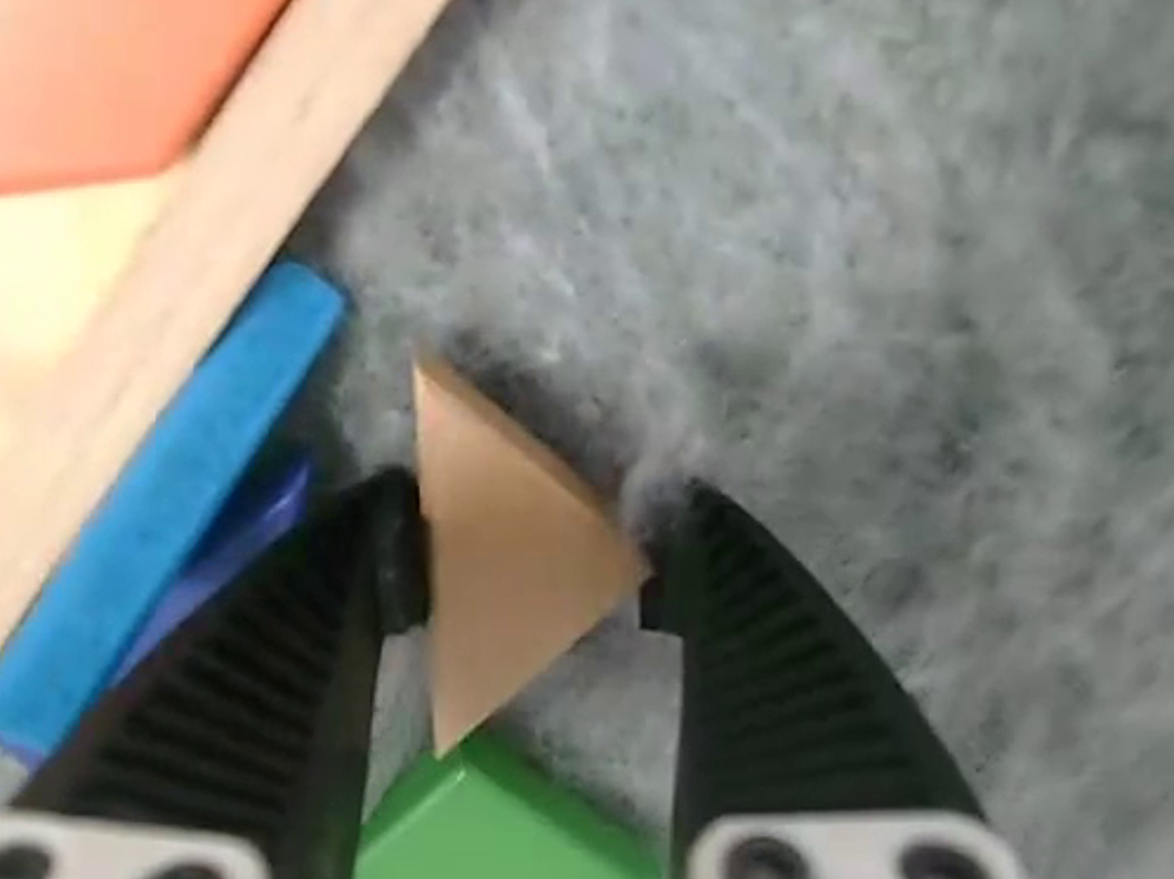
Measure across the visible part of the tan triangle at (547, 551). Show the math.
Physical size: about 2.3 cm
Opposite edges: (431, 558), (638, 546)
Size in pixels = sqrt((638 - 431)^2 + (558 - 546)^2) = 207 px
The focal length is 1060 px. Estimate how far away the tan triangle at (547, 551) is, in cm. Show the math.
Distance = focal length * physical size / size in pixels = 1060 * 2.3 / 207 = 11.8 cm
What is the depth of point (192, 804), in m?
0.08
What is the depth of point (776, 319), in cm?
11.4
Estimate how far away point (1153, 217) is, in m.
0.11
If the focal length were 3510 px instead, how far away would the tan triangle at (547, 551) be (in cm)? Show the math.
Distance = focal length * physical size / size in pixels = 3510 * 2.3 / 207 = 39.0 cm
